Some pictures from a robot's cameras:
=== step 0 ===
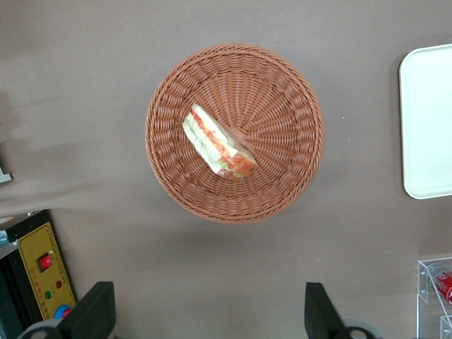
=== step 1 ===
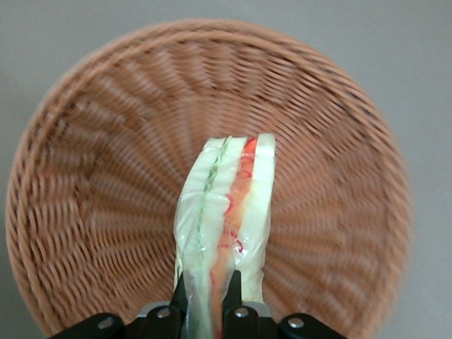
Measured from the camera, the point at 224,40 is 22.9 centimeters away.
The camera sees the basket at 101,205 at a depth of 27.8 centimeters.
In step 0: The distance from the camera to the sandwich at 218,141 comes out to 48.8 centimeters.
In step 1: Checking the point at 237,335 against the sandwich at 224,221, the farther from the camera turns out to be the sandwich at 224,221.
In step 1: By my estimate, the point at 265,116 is 26.8 centimeters from the camera.
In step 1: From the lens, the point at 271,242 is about 27.4 centimeters away.
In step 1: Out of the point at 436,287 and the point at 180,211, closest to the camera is the point at 180,211.
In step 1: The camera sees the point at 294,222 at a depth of 27.3 centimeters.
